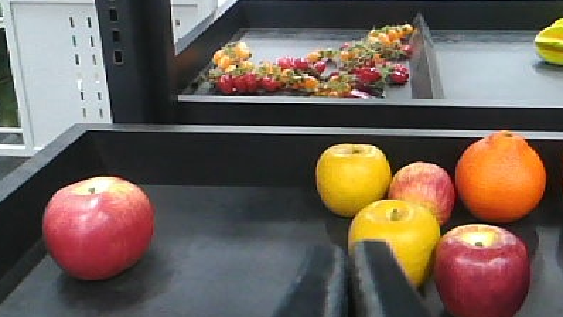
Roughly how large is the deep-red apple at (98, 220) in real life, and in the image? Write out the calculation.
Real size ≈ 9.2 cm
Edges: (98, 177), (98, 279)
Size in the image = 279 - 177 = 102 px
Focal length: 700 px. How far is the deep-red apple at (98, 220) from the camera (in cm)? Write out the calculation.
Depth = focal length · real size / size in the image = 700 · 9.2 / 102 = 63.1 cm
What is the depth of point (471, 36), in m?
1.533
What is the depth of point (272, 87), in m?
1.163
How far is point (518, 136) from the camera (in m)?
0.743
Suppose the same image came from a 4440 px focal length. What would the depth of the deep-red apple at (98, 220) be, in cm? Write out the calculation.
Depth = focal length · real size / size in the image = 4440 · 9.2 / 102 = 400.5 cm
